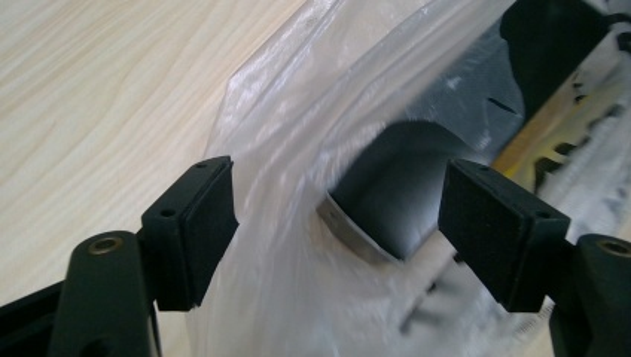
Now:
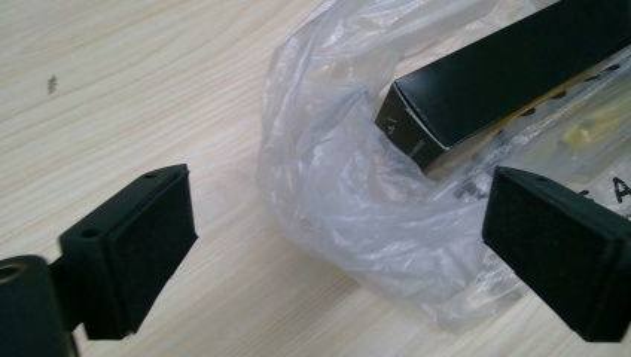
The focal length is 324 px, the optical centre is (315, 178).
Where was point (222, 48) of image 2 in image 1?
[107, 137]
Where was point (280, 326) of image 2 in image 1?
out of view
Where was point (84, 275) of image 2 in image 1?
on the gripper
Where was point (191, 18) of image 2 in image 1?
[59, 105]
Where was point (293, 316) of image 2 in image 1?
out of view
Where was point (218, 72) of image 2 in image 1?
[108, 170]
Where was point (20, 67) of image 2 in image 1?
out of view
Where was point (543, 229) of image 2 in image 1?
on the gripper
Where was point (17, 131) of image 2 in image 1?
out of view
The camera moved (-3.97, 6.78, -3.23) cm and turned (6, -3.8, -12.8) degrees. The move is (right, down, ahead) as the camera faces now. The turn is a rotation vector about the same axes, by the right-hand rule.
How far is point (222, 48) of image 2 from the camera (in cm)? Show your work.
In image 1: (107, 137)
Lens distortion: small
With the camera's turn undone = (107, 137) rotated by (-6, 3.8, 12.8) degrees = (148, 131)
Shift in y = 131 - 48 = 83 px
Pixels from centre = 131 - 178 = -47 px
Depth = (focal length × move down - pixels from centre × move ahead) / shift = (324 × 6.78 - (-47) × (-3.23)) / 83 = (2196.72 - 151.81) / 83 = 2044.91 / 83 = 24.6 cm
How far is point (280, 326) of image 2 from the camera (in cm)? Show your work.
In image 1: out of view, so can't triangulate
Estimated depth ≈ 18.0 cm
